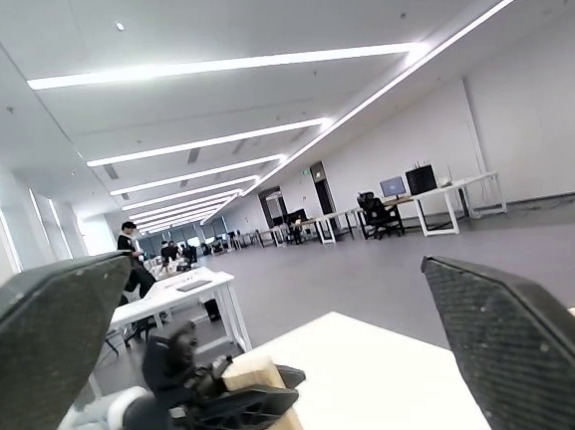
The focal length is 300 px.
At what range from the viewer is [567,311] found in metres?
0.054

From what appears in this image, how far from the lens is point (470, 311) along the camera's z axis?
71 mm

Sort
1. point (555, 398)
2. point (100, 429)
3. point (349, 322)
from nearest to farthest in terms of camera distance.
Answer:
point (555, 398), point (100, 429), point (349, 322)

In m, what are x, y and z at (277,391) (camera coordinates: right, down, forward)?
(-0.007, 0.119, 0.194)

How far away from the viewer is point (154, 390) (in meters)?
0.216

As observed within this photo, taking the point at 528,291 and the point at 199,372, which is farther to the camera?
the point at 199,372

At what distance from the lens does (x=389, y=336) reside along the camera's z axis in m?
0.667

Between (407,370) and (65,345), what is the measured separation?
59.0cm

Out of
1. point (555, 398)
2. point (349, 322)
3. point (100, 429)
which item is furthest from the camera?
point (349, 322)

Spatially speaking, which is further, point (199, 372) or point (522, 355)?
point (199, 372)

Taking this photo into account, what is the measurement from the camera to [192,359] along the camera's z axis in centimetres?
22.9

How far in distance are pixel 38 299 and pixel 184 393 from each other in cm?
19.3

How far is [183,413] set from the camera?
7.94 inches

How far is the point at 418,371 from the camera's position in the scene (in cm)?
51.6

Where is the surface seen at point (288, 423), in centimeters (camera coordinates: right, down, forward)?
(0.1, 14.7, 20.1)

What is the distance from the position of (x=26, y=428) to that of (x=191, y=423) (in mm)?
183

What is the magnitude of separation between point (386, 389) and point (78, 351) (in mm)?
541

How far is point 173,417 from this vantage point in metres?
0.201

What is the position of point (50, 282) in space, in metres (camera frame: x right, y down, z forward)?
(-0.049, 0.014, 0.061)

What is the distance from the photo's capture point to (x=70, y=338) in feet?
0.212

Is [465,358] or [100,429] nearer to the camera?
[465,358]
